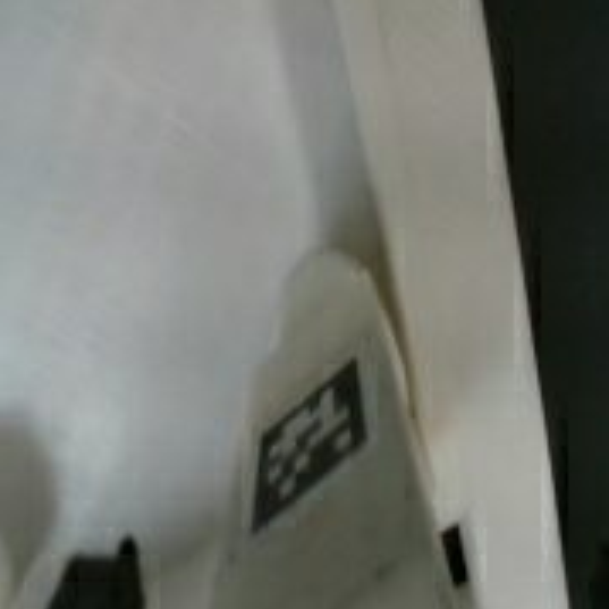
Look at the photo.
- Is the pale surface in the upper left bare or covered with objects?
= The pale surface in the upper left is bare.
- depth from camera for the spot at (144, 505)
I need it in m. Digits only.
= 0.157
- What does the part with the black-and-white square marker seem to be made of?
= Pale plastic
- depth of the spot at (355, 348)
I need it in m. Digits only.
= 0.102
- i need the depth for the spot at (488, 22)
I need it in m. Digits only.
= 0.136
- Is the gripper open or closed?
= It looks open
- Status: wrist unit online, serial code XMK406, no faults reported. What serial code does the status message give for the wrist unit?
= The serial code is XMK406.
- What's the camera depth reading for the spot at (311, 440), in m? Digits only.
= 0.090
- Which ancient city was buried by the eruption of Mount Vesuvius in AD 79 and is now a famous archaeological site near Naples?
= It was Pompeii, though nearby Herculaneum was buried as well.
